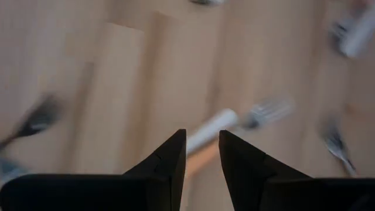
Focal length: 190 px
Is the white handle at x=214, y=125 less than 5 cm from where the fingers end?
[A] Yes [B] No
B
